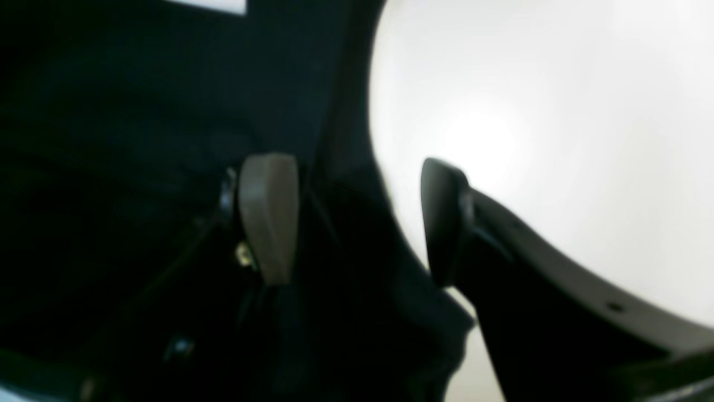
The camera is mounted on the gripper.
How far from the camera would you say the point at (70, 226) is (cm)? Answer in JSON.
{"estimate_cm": 11}
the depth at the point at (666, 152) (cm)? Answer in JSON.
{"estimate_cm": 15}
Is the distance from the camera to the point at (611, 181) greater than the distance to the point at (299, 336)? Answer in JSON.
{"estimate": true}
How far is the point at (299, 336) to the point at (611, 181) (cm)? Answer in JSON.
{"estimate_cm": 16}
